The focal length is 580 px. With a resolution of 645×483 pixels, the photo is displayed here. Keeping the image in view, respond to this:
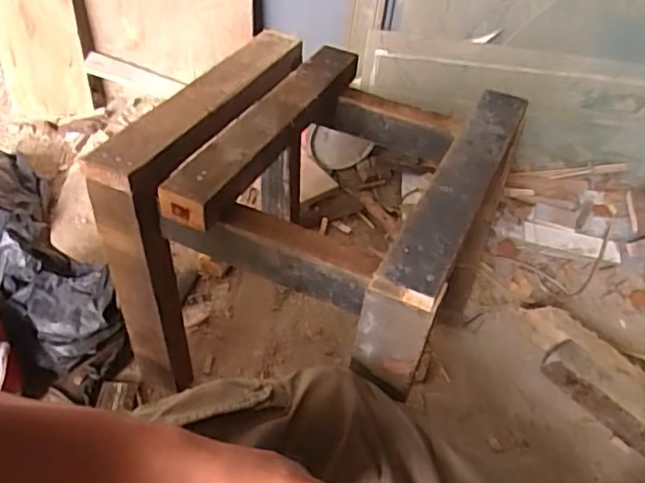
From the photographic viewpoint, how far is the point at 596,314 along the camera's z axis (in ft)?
3.341

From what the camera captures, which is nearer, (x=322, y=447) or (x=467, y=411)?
(x=322, y=447)

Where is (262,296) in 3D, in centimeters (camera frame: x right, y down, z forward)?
(-10.1, 9.3, 97.6)

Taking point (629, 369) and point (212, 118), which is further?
point (629, 369)

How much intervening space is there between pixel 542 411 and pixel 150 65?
109.0cm

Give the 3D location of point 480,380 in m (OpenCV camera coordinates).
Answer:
(0.241, 0.213, 0.895)

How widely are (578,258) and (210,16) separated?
35.83 inches

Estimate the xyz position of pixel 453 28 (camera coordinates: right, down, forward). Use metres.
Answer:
(0.283, -0.461, 1.261)

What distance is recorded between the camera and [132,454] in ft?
1.144

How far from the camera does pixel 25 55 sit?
1.254m

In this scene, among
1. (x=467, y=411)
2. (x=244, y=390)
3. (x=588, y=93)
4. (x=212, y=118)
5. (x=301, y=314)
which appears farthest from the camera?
(x=588, y=93)

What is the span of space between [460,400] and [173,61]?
97.5 cm

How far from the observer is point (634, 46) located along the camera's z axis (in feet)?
4.089

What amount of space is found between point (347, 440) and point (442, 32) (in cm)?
102.2

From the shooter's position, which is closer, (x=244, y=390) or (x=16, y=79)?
(x=244, y=390)

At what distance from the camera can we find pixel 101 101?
1.406 metres

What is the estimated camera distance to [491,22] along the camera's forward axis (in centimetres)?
125.5

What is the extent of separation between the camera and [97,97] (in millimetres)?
1405

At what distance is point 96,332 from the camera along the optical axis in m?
0.750

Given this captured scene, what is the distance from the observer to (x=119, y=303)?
29.11 inches

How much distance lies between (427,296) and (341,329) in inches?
17.64

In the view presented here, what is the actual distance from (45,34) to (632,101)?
4.137 ft

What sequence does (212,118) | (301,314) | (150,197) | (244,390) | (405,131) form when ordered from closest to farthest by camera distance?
(244,390) → (150,197) → (212,118) → (405,131) → (301,314)
